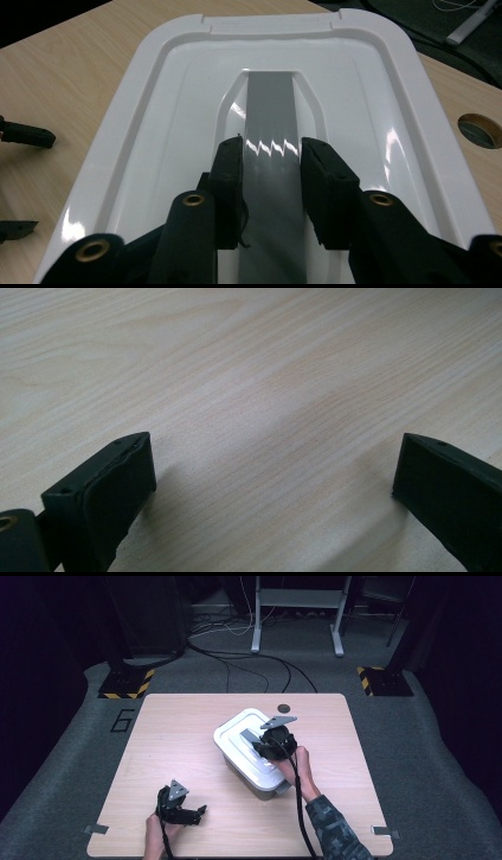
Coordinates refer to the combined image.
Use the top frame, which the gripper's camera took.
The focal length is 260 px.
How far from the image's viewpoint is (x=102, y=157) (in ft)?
0.347

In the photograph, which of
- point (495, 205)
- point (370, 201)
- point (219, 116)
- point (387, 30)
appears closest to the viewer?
point (370, 201)

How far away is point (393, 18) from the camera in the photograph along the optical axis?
4.840 feet

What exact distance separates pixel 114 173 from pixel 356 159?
0.100 metres

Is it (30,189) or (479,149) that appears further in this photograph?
(479,149)

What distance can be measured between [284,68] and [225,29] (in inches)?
1.99

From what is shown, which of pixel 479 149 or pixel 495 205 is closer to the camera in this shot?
pixel 495 205

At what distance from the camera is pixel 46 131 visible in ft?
0.872

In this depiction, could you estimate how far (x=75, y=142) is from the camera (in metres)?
0.282

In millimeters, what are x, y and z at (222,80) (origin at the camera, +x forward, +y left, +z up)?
(151, 17, 36)

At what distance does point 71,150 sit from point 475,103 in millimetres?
474

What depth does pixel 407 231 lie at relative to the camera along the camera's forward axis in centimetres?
5.5

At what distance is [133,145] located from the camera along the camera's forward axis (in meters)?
0.120

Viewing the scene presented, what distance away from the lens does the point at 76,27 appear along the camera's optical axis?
39.3 cm

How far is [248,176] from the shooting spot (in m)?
0.098

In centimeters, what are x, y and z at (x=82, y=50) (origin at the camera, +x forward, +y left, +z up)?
(36.5, 24.0, 13.1)

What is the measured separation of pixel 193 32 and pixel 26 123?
0.259 m
